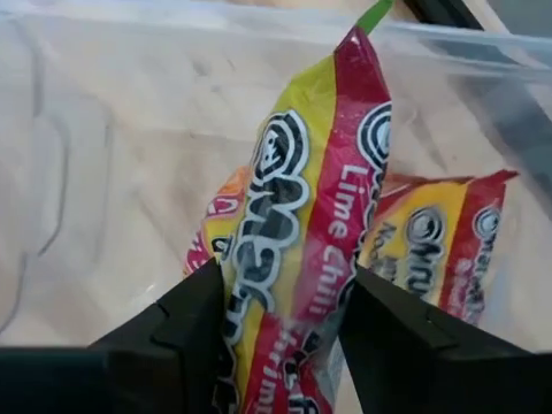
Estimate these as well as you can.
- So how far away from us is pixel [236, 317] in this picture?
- Approx. 3.3 in
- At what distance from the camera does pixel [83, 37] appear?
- Approx. 11.0 in
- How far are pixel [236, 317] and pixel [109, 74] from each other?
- Approx. 10.4 in
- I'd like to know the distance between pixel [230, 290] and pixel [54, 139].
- Approx. 10.4 in
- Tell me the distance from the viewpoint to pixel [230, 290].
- Approx. 3.4 in
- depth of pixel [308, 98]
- Approx. 3.4 in
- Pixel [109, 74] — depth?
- Approx. 11.1 in
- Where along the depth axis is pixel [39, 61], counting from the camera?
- Approx. 11.0 in
